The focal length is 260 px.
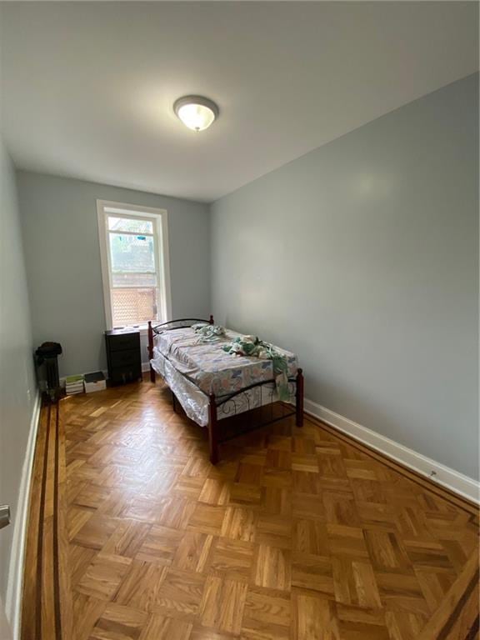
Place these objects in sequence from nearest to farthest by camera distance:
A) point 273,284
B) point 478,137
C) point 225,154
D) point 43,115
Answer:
1. point 478,137
2. point 43,115
3. point 225,154
4. point 273,284

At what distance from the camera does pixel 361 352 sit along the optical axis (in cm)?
233

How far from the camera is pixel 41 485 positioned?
1869mm

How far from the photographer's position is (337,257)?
2.45 metres

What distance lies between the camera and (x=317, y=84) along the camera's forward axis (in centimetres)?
172

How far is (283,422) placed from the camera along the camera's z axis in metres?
2.66

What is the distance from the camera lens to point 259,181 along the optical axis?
327 centimetres

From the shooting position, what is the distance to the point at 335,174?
240 cm

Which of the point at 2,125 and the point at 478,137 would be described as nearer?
the point at 478,137

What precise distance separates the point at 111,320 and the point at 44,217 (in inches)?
58.6

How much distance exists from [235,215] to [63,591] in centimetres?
383

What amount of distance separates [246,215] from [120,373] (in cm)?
273

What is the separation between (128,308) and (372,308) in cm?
338

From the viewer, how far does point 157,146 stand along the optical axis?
248 centimetres

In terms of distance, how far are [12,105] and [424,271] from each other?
3.19 m

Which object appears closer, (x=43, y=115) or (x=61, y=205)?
(x=43, y=115)

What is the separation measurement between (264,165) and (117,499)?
3321mm

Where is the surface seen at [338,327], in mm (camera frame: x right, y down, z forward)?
(936, 67, 2492)

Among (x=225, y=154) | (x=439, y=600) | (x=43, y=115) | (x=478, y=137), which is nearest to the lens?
(x=439, y=600)

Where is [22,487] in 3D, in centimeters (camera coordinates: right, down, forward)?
(-139, 107, 167)

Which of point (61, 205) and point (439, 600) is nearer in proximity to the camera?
point (439, 600)

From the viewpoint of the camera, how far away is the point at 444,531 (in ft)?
5.02

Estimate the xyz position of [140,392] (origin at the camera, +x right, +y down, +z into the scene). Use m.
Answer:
(-1.27, 0.93, 3.35)
